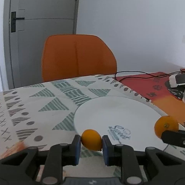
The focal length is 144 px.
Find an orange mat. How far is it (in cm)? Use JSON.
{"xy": [180, 109], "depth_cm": 44.3}
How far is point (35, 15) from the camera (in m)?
1.255
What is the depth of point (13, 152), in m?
0.208
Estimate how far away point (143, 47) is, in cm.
94.1
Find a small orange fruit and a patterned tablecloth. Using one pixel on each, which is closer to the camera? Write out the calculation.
Small orange fruit: pixel (91, 139), depth ~ 13.7 cm
Patterned tablecloth: pixel (7, 114), depth ~ 31.7 cm
Compare the depths: 13.7 < 31.7
Answer: small orange fruit
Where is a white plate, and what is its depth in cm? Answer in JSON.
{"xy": [113, 114], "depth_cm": 35.0}
